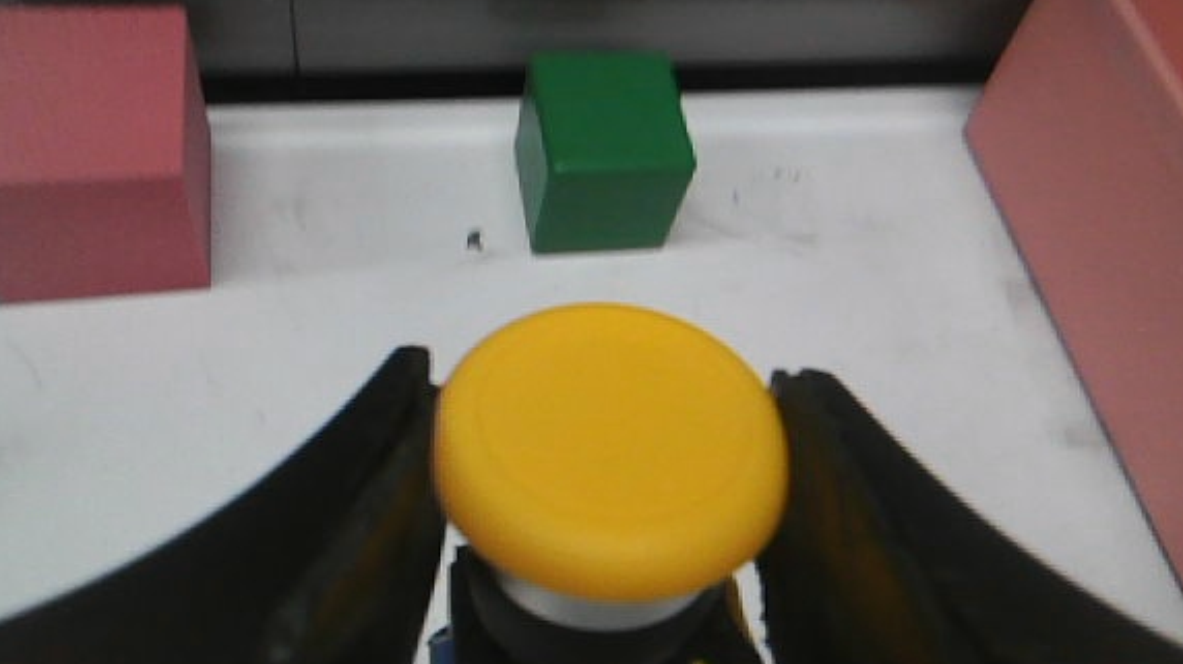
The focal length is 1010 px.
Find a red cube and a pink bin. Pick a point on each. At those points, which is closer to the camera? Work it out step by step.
Red cube: at (85, 139), depth ≈ 27.1 cm
Pink bin: at (1128, 114), depth ≈ 32.4 cm
Comparison: 27.1 < 32.4
Closer to the camera: red cube
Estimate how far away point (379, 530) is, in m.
0.089
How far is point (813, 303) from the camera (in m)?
0.361
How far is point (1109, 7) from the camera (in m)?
0.329
